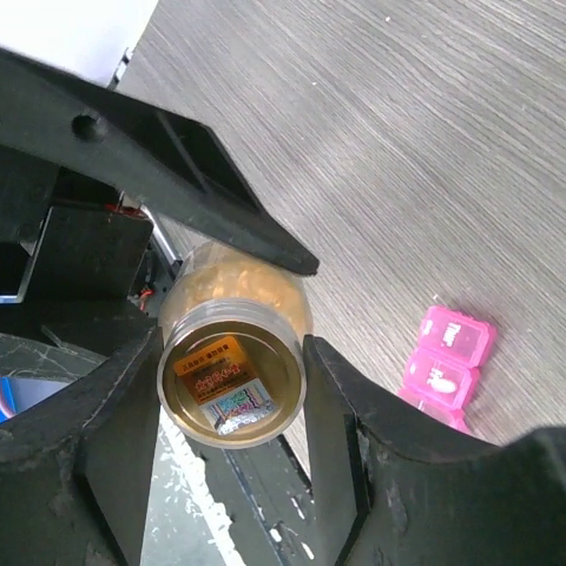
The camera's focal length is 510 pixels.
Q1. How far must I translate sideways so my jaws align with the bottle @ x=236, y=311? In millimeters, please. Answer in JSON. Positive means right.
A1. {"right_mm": 2}

